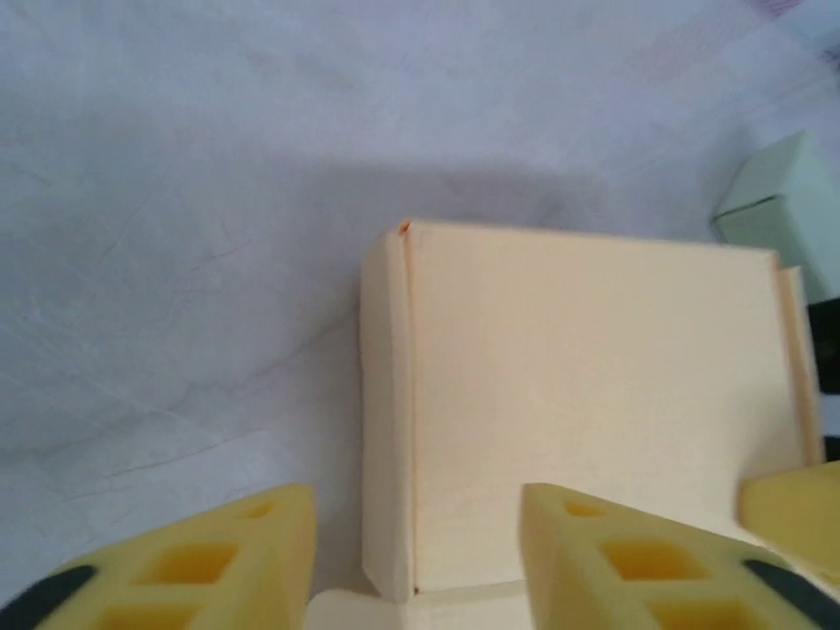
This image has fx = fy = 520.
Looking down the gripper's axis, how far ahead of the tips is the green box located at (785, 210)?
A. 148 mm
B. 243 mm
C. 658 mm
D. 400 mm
B.

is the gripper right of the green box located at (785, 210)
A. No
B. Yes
A.

